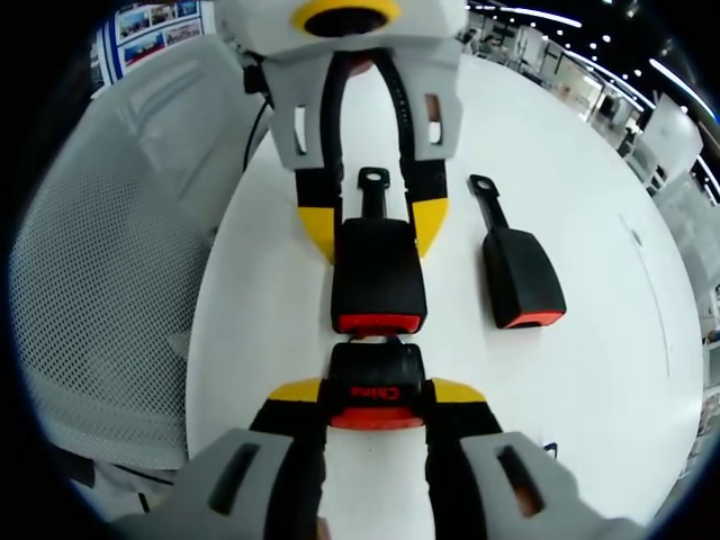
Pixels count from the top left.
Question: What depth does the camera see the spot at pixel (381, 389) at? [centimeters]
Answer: Approx. 10.3cm

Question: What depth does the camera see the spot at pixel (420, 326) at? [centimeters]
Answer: Approx. 12.7cm

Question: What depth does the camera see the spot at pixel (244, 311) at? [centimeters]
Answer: Approx. 14.5cm

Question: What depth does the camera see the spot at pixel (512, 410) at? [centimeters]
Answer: Approx. 11.7cm

